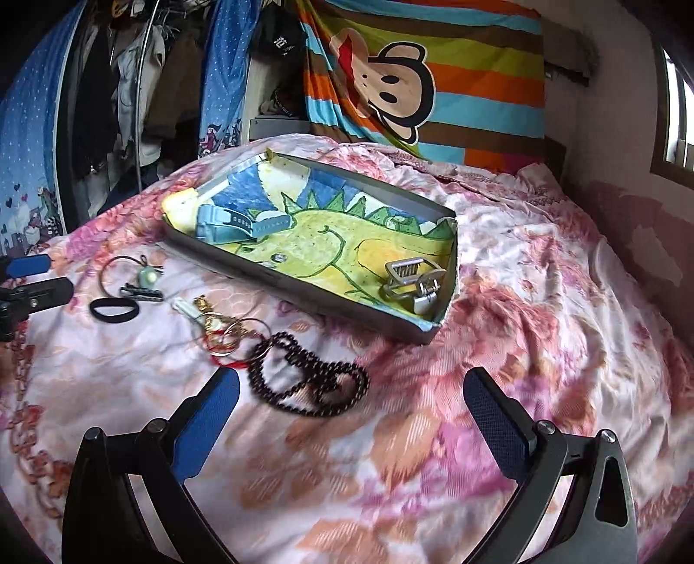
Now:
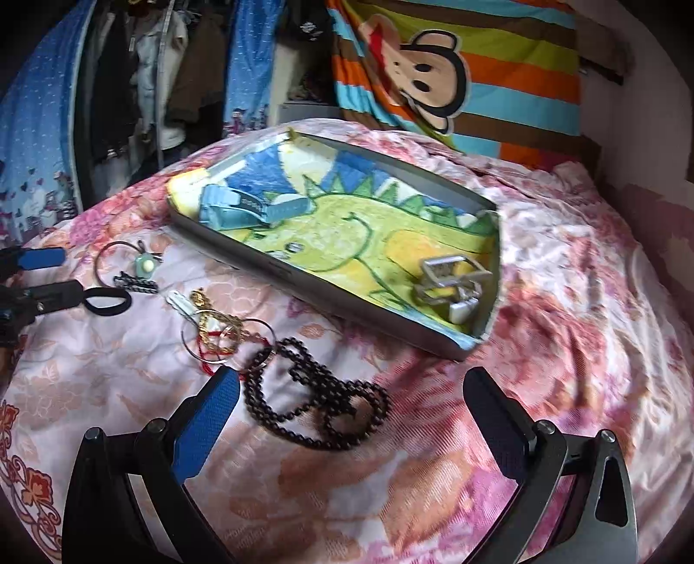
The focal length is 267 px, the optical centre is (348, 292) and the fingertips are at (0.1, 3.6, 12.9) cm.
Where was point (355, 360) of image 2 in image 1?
[337, 348]
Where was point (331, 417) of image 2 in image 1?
[321, 393]
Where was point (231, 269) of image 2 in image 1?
[226, 278]
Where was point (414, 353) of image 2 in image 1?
[385, 340]
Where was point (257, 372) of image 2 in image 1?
[258, 361]
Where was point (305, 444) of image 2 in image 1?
[302, 414]
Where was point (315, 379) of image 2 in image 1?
[306, 363]
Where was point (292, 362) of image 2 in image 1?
[285, 352]
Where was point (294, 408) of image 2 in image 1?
[291, 387]
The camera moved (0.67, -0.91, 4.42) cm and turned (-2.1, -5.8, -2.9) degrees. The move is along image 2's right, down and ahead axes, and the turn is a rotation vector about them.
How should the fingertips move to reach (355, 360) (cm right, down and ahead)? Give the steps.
Match in image 1: (337, 348)
Lens distortion: small
With the camera's turn undone = (337, 348) rotated by (2.1, 5.8, 2.9) degrees = (361, 338)
Parallax in y = 338 − 360 = -22 px
Pixels from centre = 338 − 292 = 46 px
Depth = (focal length × move down − pixels from centre × move ahead) ÷ parallax = (267 × (-0.91) − 46 × 4.42) ÷ (-22) = (-242.97 − 203.32) ÷ (-22) = -446.29 ÷ (-22) = 20.3 cm
Right of the camera = (x − centre x) × depth ÷ focal length = (355 − 348) × 20.3 ÷ 267 = 0.5 cm
Down from the camera = (y − centre y) × depth ÷ focal length = (360 − 292) × 20.3 ÷ 267 = 5.2 cm
Offset = (right, down, depth) − fingertips = (0.5, 5.2, 20.3) − (0.1, 3.6, 12.9) = (0.4, 1.6, 7.4) cm
If I closed now, would that point be between the fingertips? no
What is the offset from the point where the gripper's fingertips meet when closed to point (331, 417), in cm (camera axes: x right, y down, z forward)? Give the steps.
Match in image 1: (321, 393)
Lens distortion: too large to triangulate
Depth by eye ≈ 15.7 cm
Right of the camera ≈ -1.1 cm
Down from the camera ≈ 8.0 cm
Offset = (right, down, depth) − fingertips = (-1.1, 8.0, 15.7) − (0.1, 3.6, 12.9) = (-1.2, 4.4, 2.8) cm
If I closed now, would that point be between the fingertips? no
